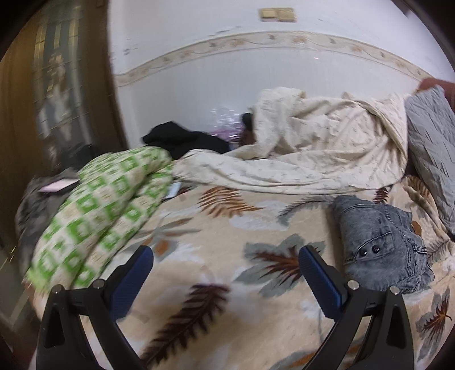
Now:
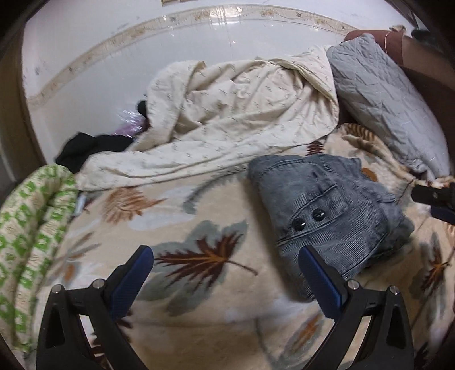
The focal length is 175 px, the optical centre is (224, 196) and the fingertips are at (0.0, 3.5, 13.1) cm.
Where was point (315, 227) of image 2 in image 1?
[371, 257]
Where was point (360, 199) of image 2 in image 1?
[403, 245]
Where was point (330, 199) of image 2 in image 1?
[385, 240]
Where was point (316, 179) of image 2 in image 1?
[380, 225]
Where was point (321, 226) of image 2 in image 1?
[375, 257]
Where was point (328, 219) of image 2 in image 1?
[380, 253]
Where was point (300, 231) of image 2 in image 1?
[362, 257]
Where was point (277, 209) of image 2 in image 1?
[351, 238]
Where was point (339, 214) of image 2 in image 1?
[388, 252]
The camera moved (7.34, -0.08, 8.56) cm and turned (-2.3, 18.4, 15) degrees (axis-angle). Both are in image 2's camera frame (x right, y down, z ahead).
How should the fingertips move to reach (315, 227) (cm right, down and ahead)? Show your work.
Match in image 1: (371, 257)
Lens distortion: too large to triangulate
Depth by eye: about 15.9 cm
Right of the camera: about 9.2 cm
Down from the camera: about 3.2 cm
Offset = (right, down, depth) - fingertips = (9.2, 3.2, 15.9) - (0.0, 3.5, 13.1) = (9.2, -0.3, 2.8) cm
Would the fingertips close on that exact spot? no
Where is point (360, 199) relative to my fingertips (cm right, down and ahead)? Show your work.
Match in image 1: (403, 245)
Lens distortion: too large to triangulate
Depth by eye: about 16.0 cm
Right of the camera: about 15.8 cm
Down from the camera: about 0.4 cm
Offset = (right, down, depth) - fingertips = (15.8, 0.4, 16.0) - (0.0, 3.5, 13.1) = (15.8, -3.1, 2.9) cm
Would the fingertips close on that exact spot? no
